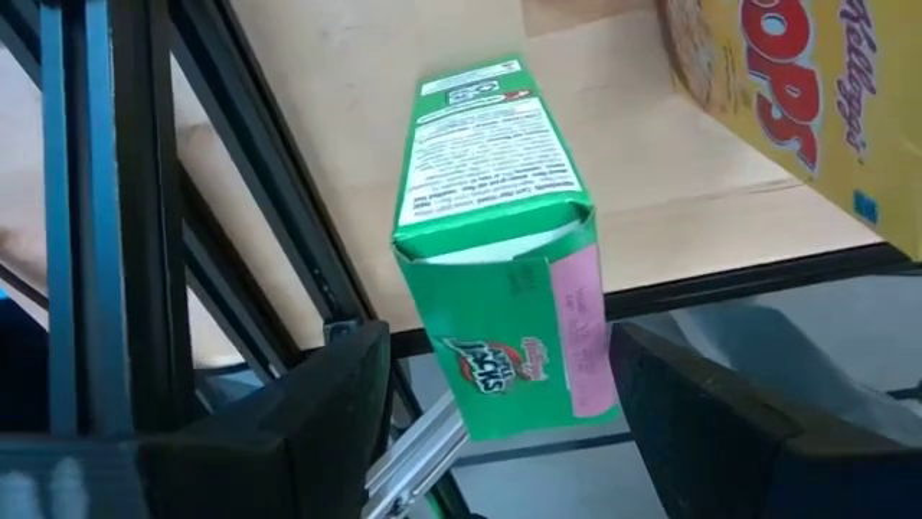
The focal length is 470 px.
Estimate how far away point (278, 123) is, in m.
0.201
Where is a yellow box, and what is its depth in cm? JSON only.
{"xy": [778, 87], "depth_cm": 12.3}
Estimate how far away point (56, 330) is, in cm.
10.3
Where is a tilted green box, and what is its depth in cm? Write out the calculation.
Position in the image: (497, 260)
Edge pixels: (398, 262), (597, 233)
Span in the image = √((597 − 398)² + (262 − 233)²) = 201 px
True span ≈ 4.1 cm
Distance from the camera = focal length × true span / span in the image = 470 × 4.1 / 201 = 9.6 cm
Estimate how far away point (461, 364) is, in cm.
11.2
